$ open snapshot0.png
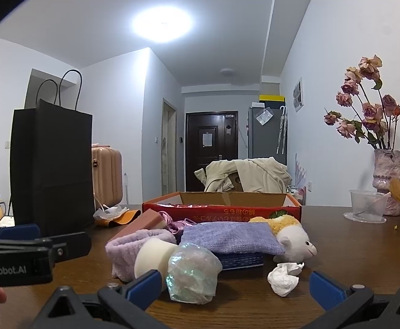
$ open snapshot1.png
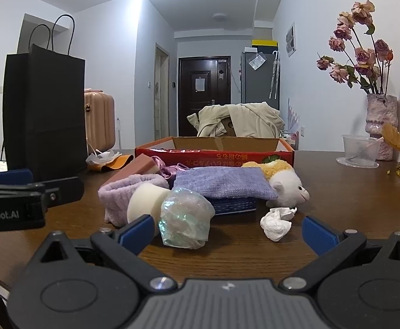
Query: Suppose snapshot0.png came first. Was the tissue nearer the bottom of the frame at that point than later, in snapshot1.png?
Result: yes
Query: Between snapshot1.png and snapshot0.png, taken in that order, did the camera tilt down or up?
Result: up
